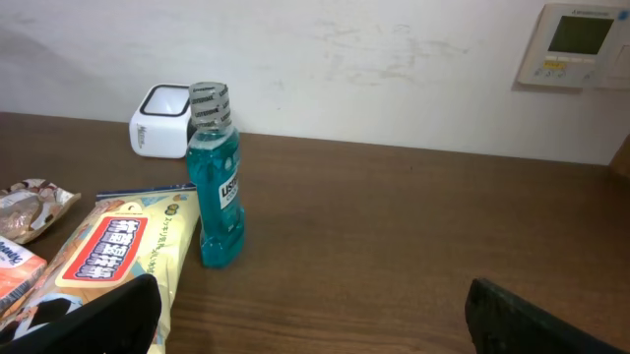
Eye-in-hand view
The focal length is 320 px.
is the blue mouthwash bottle over 3 centimetres wide -> yes
What's the end-to-end length of the blue mouthwash bottle? -> Probably 17.8 centimetres.
What's the depth to the blue mouthwash bottle? -> That's 27.6 centimetres.
